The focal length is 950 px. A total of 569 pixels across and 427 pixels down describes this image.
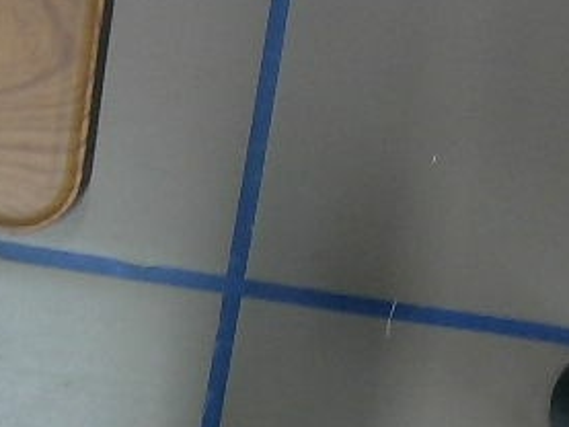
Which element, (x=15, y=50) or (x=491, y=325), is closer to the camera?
(x=15, y=50)

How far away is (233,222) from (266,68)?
8.2 centimetres

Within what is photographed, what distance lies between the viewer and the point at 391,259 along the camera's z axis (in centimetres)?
51.7

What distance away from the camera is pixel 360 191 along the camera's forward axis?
51.4 centimetres

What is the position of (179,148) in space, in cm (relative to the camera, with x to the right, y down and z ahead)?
(-5.5, -3.4, 50.2)

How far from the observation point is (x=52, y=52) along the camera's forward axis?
49.3cm

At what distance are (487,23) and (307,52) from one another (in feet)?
0.32

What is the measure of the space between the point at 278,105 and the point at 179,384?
158 mm

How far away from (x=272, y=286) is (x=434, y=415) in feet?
0.38

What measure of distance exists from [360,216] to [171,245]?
0.10m

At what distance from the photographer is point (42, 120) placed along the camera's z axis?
492mm

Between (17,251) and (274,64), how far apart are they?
6.55 inches

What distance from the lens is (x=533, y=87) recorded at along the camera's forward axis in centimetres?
52.5

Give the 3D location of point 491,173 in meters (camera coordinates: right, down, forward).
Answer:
(0.112, -0.021, 0.523)

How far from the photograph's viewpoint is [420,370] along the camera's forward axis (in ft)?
1.70

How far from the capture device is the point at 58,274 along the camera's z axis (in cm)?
49.5

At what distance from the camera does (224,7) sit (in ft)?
1.66

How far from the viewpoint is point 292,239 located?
510mm

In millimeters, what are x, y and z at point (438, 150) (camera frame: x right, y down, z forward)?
(83, -33, 519)
